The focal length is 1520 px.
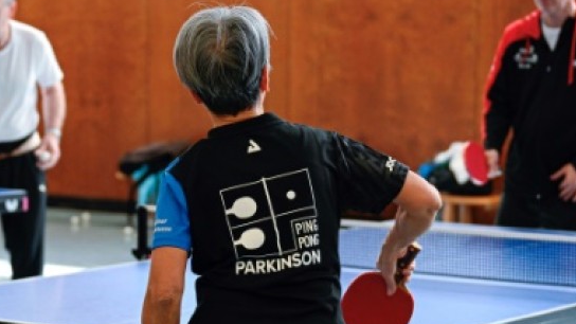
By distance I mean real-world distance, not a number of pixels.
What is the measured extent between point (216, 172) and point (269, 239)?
157 mm

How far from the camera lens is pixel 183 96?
12.2m

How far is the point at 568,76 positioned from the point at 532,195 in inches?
18.4

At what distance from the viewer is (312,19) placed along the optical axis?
11.6 meters

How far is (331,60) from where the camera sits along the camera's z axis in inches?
453

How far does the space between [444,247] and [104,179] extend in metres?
7.96

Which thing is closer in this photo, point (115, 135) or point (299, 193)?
point (299, 193)

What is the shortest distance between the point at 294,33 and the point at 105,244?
7.38ft

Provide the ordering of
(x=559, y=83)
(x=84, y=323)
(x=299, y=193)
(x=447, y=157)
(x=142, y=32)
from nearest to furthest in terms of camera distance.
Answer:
(x=299, y=193) < (x=84, y=323) < (x=559, y=83) < (x=447, y=157) < (x=142, y=32)

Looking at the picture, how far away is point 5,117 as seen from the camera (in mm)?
6995

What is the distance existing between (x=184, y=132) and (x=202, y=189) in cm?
951

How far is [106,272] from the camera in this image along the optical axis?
14.7 feet

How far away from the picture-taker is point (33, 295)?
3981mm

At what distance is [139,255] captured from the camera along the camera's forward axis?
189 inches

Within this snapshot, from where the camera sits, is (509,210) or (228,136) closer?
(228,136)

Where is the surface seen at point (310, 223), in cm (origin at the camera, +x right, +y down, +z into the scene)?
(4, 11, 281)

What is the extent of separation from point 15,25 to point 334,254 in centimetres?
452

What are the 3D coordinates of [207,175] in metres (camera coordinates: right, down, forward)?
(-0.15, 0.02, 2.79)

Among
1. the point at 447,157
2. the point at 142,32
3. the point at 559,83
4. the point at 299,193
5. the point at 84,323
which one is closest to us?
the point at 299,193

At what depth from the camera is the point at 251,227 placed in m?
2.78

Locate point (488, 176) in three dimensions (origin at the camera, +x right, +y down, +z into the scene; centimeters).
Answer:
(77, 5, 581)

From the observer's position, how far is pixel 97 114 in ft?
41.8

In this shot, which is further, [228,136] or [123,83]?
[123,83]
